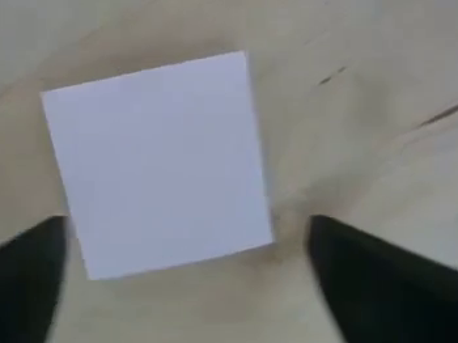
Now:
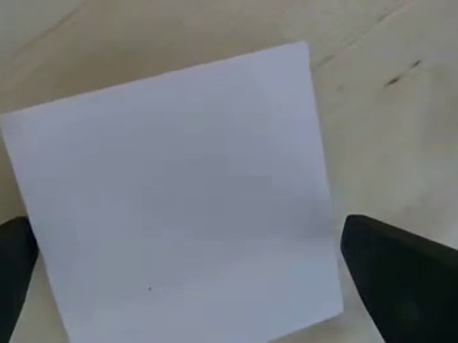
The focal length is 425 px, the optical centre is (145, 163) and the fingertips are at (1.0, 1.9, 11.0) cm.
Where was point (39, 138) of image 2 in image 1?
[68, 108]
